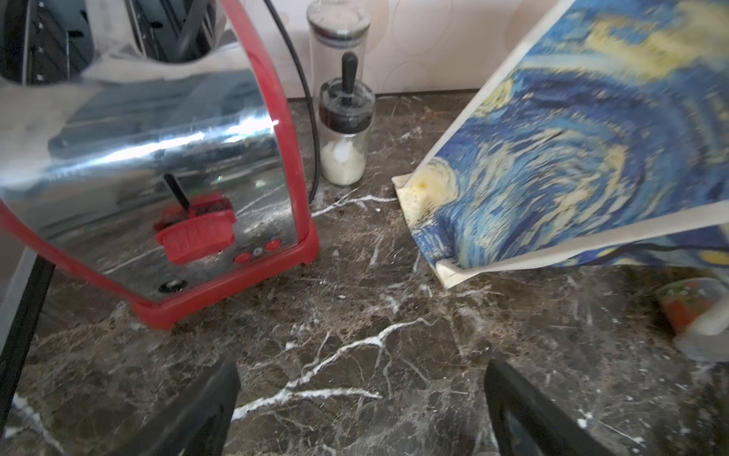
Operator: For this image, determine the depth of the point at (482, 286). (in cm) Roughly is fine.
Robot: ~31 centimetres.
Operator: how far the black-capped bottle near (345, 130) from the point at (344, 439)
(in cm) Roughly is fine.
Robot: ~28 centimetres.
Operator: Taking 20 centimetres as the threshold, is the black-capped bottle near (345, 130) beyond it from the camera?
Robot: Yes.
Operator: How far is the point at (238, 228) from where the picture was taken? (in cm) Roughly is fine.
Robot: ~20 centimetres.
